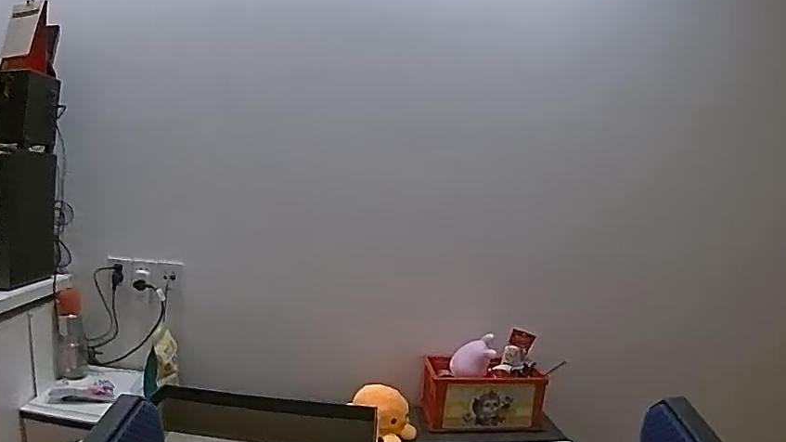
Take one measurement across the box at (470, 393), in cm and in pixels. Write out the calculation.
Physical size ≈ 34.0 cm
Endpoints: (422, 391), (543, 398)
Size in the image = sqrt((543 - 422)^2 + (398 - 391)^2) = 121 px
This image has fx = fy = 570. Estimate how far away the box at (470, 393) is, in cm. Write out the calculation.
Distance = focal length * physical size / size in the image = 570 * 34.0 / 121 = 160.2 cm
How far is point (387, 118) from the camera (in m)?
1.66
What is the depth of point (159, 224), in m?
1.60
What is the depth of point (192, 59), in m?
1.58
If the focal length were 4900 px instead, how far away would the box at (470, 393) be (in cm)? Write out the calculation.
Distance = focal length * physical size / size in the image = 4900 * 34.0 / 121 = 1376.9 cm
